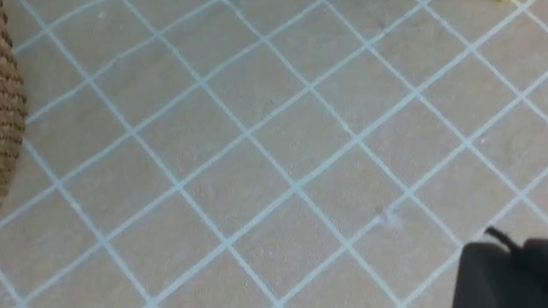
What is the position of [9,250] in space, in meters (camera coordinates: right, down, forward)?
(-0.136, 0.050, 0.392)

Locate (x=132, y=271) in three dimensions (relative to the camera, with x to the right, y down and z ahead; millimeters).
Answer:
(-73, 61, 399)

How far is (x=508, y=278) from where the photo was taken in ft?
0.35

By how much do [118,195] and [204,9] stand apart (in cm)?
13.4

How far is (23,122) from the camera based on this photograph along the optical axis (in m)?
0.40

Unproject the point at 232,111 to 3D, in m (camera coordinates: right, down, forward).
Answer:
(-0.024, -0.025, 0.447)

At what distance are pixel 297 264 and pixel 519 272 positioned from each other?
1.020 ft

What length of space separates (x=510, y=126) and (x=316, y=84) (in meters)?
0.12

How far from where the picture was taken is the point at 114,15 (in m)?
0.46

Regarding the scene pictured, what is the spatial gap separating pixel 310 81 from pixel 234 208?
96 millimetres

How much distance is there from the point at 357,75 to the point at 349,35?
29 mm

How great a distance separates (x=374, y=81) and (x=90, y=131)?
0.17 metres

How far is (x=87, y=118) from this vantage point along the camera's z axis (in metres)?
0.43

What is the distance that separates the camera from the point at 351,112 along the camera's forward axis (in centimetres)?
46.0

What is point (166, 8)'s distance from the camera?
0.47 m

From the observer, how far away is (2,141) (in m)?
0.36

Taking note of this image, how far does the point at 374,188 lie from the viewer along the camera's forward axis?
442mm

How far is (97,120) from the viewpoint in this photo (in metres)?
0.43
